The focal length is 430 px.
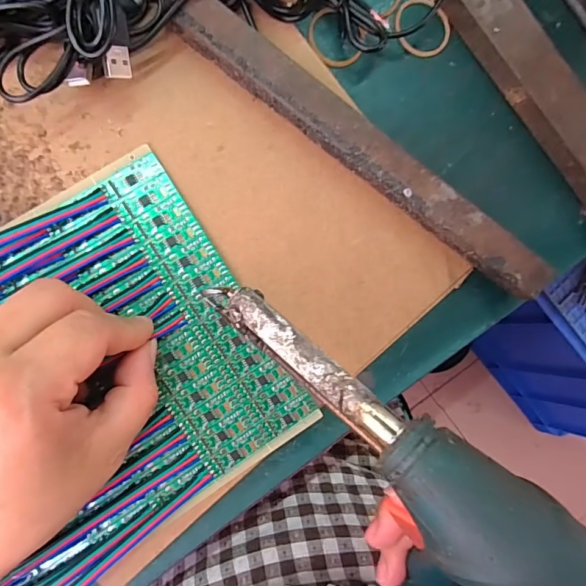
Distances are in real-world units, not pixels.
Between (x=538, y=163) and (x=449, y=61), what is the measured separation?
0.08 meters

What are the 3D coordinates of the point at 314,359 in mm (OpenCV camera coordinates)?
(8, 26, 165)

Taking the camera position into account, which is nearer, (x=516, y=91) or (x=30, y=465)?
(x=30, y=465)

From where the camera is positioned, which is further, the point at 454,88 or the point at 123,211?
the point at 454,88

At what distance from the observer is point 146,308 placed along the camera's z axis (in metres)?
0.21

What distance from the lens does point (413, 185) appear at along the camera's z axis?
9.21 inches

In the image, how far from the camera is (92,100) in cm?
21.7

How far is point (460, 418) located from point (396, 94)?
3.371 feet

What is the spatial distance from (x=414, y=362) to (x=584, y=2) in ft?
0.77

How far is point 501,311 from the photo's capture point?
266mm

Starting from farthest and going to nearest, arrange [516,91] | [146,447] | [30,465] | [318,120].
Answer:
1. [516,91]
2. [318,120]
3. [146,447]
4. [30,465]

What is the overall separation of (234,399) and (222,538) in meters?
0.14

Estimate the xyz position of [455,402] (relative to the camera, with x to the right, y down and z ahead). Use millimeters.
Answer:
(405, 280, 1112)

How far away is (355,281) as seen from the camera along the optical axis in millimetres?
239

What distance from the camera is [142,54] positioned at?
22.5cm

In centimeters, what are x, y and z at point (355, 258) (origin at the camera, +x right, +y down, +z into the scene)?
(3.3, -1.8, 24.0)

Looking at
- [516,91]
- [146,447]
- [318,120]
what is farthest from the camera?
[516,91]

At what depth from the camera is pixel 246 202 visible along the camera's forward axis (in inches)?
9.06

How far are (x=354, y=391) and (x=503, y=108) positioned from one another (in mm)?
209

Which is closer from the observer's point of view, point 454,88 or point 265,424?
point 265,424

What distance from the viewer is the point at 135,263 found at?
0.21 metres

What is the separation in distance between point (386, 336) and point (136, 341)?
0.432 ft

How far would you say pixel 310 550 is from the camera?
0.893 feet
